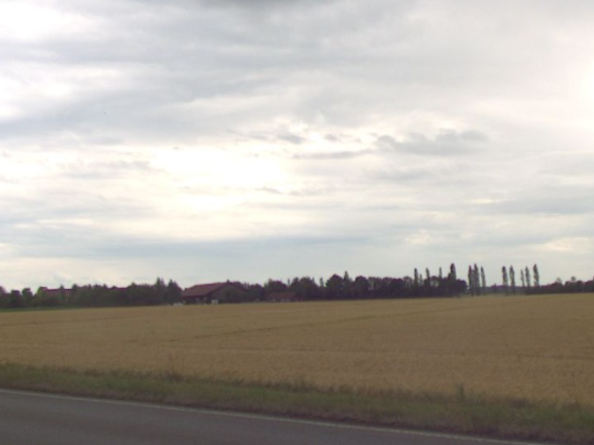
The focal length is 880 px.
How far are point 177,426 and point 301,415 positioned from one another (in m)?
1.78

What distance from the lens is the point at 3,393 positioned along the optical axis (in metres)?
17.8

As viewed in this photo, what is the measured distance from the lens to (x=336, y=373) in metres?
20.1

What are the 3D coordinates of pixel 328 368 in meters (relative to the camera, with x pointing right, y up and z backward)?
(0.78, -3.44, -21.08)

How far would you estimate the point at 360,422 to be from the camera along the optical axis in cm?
1170

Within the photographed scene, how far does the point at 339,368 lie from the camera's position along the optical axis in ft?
68.8

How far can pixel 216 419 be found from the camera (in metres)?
12.7

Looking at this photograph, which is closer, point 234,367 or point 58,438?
point 58,438

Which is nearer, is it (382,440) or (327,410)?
(382,440)

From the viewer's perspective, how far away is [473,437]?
10184 millimetres

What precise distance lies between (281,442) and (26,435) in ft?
11.7

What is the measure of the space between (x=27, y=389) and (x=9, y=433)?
678cm

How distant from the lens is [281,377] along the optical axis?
743 inches

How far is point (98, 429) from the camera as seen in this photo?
1143 cm

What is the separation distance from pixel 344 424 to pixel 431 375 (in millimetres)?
7492

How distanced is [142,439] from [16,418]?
3.63 metres

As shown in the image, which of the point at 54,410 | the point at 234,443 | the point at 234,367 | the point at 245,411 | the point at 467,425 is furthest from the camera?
the point at 234,367

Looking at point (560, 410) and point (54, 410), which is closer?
point (560, 410)

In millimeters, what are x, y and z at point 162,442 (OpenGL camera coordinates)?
(-1564, -2527, -10259)

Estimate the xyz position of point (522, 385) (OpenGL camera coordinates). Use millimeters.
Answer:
(4180, -2922, -15851)

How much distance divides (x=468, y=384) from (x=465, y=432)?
5.92m

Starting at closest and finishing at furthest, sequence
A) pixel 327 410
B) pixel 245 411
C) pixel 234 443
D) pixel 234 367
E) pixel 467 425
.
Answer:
pixel 234 443
pixel 467 425
pixel 327 410
pixel 245 411
pixel 234 367

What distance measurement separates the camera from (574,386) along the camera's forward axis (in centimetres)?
1573
